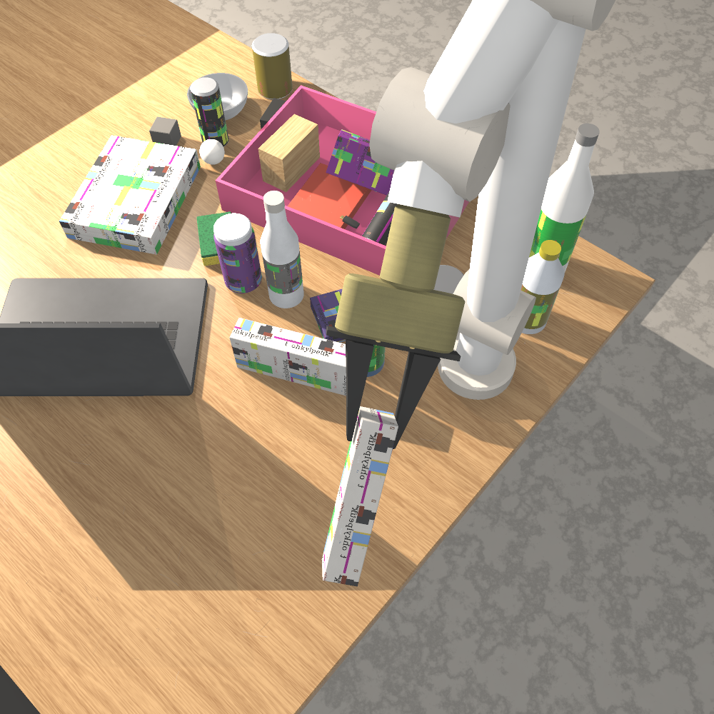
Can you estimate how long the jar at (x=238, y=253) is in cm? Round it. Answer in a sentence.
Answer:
The span of the jar at (x=238, y=253) along its longest direction is 14 cm.
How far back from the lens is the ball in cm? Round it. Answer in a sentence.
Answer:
Measured from the camera, the ball is 140 cm away.
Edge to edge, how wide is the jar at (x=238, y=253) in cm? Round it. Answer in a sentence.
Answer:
The jar at (x=238, y=253) is approximately 6 cm in width.
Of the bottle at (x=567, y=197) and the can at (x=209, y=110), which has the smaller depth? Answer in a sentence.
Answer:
Of the bottle at (x=567, y=197) and the can at (x=209, y=110), the camera is closer to the bottle.
